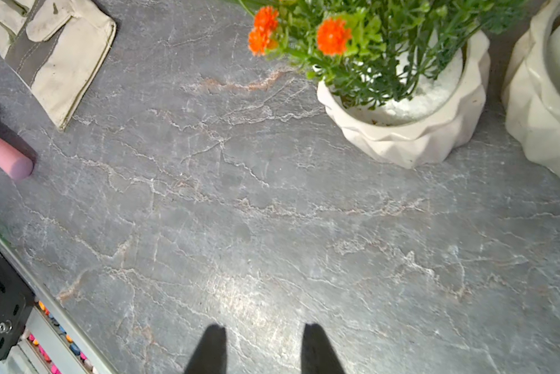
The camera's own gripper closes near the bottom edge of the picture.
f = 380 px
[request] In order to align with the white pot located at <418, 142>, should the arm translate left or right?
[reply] Right
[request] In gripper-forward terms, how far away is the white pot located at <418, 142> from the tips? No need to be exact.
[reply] About 4 in
